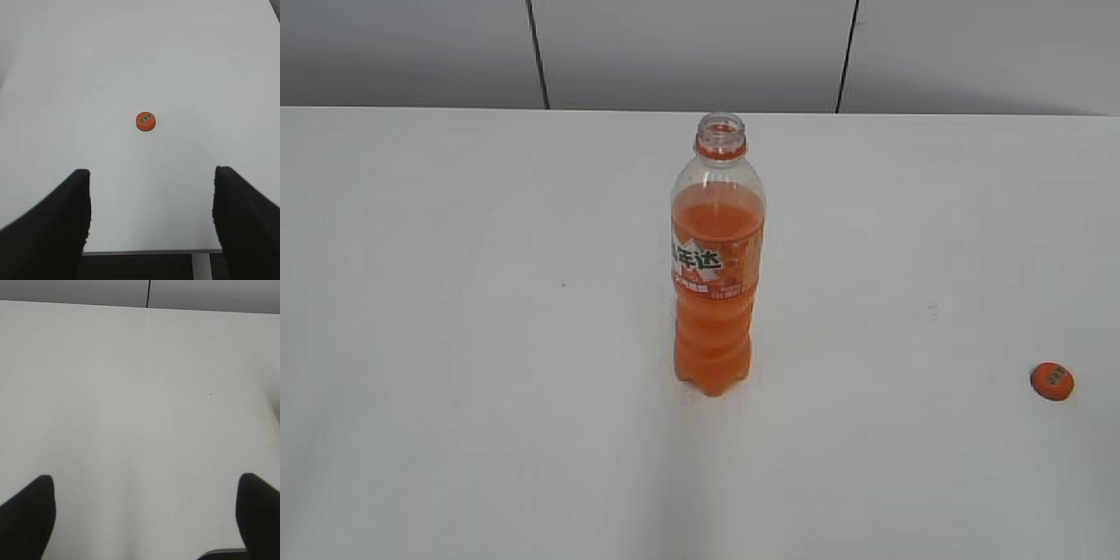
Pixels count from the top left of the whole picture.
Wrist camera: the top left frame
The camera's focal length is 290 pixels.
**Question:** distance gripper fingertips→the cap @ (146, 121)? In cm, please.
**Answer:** 28.9cm

